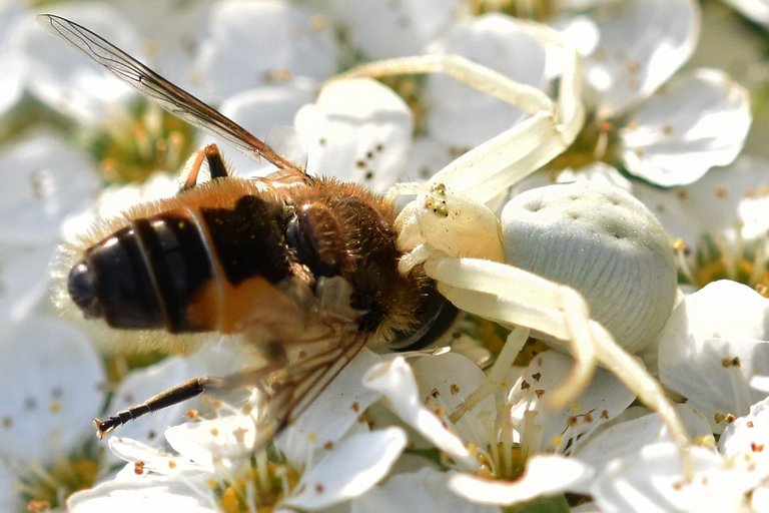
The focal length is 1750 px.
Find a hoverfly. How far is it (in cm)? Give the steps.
Pixel: (249, 264)
Endpoints: (39, 17), (403, 345)
Apparent size = sqrt((403 - 39)^2 + (345 - 17)^2) = 490 px
Physical size: about 1.5 cm
Depth = focal length * physical size / apparent size = 1750 * 1.5 / 490 = 5.4 cm
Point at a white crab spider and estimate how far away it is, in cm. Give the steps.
Pixel: (490, 254)
Endpoints: (421, 56), (685, 453)
Apparent size = sqrt((685 - 421)^2 + (453 - 56)^2) = 477 px
Physical size: about 1.6 cm
Depth = focal length * physical size / apparent size = 1750 * 1.6 / 477 = 5.9 cm
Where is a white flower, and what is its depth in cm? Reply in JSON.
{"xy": [498, 422], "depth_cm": 5.8}
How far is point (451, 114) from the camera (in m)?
0.072
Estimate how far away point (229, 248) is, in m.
0.054
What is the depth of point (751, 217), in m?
0.068
